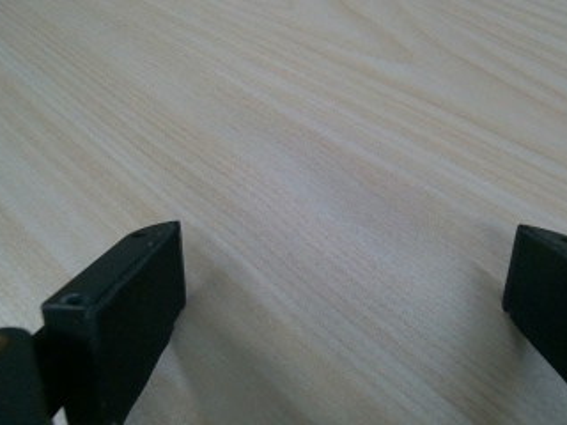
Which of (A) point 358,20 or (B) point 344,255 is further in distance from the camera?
(A) point 358,20

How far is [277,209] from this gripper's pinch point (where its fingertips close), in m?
0.020

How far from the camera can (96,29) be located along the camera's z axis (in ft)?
0.526

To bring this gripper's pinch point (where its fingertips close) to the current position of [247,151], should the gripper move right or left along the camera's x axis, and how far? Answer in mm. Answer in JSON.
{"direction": "left", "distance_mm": 27}

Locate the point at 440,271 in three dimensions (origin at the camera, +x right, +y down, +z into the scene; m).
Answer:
(0.044, 0.017, 0.105)

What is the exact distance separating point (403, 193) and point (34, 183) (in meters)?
0.116

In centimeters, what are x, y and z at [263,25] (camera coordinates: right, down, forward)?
(-0.8, -7.6, 15.6)

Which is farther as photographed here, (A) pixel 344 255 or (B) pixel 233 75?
(B) pixel 233 75

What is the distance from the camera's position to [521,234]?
7.9 cm

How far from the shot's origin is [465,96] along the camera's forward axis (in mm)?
134

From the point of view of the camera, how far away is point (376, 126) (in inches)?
5.09

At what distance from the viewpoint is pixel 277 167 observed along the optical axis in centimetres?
12.4

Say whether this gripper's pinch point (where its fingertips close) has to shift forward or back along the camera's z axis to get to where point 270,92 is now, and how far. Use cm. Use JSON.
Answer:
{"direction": "forward", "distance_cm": 2.7}

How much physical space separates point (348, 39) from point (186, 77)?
6.4cm

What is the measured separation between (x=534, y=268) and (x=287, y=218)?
6.4 centimetres

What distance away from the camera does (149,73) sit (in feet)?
0.481

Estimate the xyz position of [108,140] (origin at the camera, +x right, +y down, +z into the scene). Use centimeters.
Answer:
(-5.8, -2.4, 13.3)

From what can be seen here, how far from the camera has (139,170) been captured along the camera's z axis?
0.126m

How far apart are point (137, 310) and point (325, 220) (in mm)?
60

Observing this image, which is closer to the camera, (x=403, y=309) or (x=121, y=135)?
(x=403, y=309)

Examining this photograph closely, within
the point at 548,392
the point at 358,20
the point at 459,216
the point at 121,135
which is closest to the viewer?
the point at 548,392

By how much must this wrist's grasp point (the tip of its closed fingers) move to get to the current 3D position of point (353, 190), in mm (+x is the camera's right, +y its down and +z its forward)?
(6, -15, 7)

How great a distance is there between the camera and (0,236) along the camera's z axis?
4.65 inches

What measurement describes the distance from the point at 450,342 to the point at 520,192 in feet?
0.176

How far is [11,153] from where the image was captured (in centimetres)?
13.3

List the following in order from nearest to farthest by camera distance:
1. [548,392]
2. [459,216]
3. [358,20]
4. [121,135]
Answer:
1. [548,392]
2. [459,216]
3. [121,135]
4. [358,20]

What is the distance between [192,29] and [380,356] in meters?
0.141
